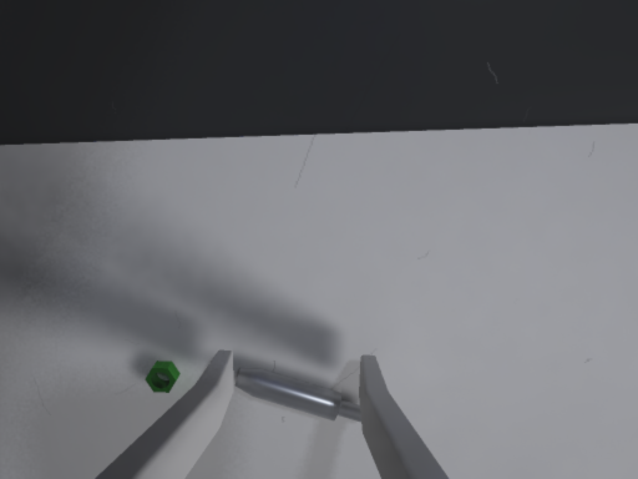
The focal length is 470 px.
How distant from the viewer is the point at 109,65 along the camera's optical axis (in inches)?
5.66

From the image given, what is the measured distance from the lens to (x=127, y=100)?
146 millimetres

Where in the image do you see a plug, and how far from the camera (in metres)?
[295, 394], 0.160 metres

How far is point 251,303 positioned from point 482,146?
0.09 m

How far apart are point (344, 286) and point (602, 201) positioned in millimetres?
87

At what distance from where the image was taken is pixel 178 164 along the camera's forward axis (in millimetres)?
150

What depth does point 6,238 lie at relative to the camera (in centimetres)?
15.8

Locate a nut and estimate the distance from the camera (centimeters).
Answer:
(157, 381), 16.8 centimeters

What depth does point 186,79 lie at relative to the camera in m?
0.14

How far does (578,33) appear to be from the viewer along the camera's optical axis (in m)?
0.14

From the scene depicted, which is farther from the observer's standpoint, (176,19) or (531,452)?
(531,452)

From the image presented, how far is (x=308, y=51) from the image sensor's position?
14.1 centimetres

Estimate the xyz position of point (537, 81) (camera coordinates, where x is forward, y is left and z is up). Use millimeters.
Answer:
(141, -66, 47)

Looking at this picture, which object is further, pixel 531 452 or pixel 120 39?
pixel 531 452

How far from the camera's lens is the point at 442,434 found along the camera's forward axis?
17.3 cm

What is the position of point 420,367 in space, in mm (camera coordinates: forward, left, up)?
(166, -36, -45)

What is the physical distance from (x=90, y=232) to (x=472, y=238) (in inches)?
5.00

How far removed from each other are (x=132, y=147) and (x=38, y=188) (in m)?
0.04
